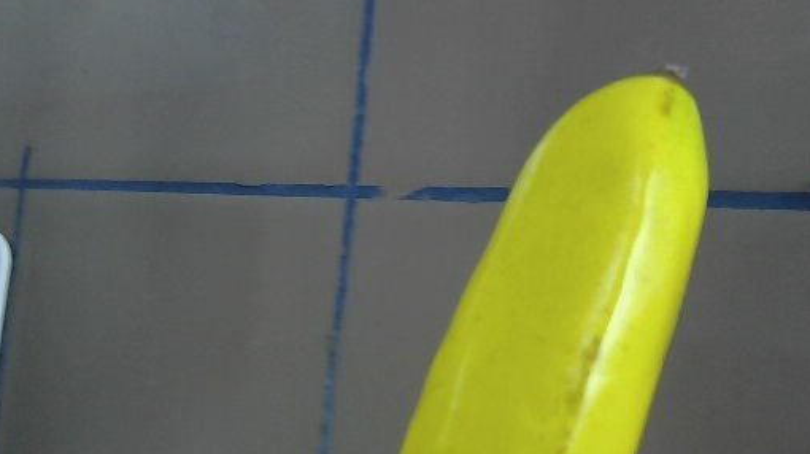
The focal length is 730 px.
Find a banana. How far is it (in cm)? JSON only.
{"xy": [521, 442], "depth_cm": 11.5}
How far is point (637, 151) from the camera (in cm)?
12.5
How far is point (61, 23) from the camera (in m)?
0.736
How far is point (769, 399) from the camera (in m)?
0.400
